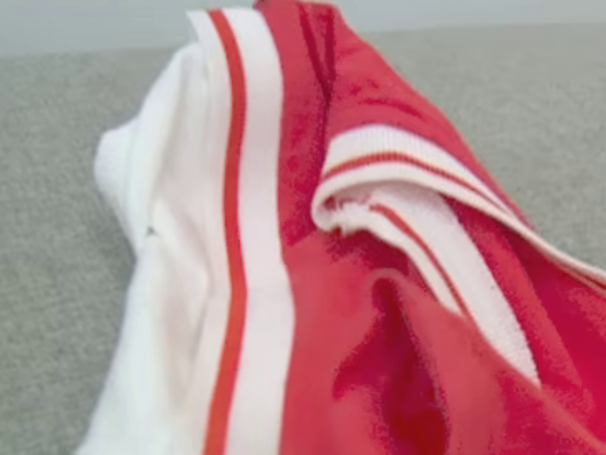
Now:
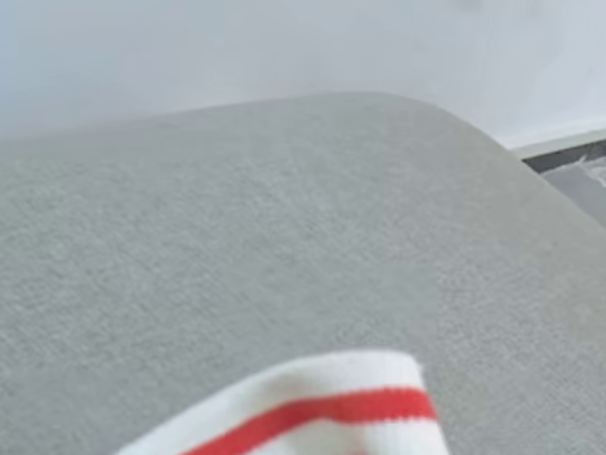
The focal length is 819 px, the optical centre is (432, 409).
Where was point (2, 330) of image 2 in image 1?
out of view
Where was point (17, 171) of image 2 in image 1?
out of view
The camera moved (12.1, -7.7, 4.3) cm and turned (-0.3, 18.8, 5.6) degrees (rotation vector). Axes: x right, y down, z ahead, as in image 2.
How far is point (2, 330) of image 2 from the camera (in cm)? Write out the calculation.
Same point in image 1: out of view, so can't triangulate
Depth by eye ≈ 25.0 cm
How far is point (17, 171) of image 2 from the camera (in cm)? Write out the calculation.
Same point in image 1: out of view, so can't triangulate
Depth by eye ≈ 32.1 cm
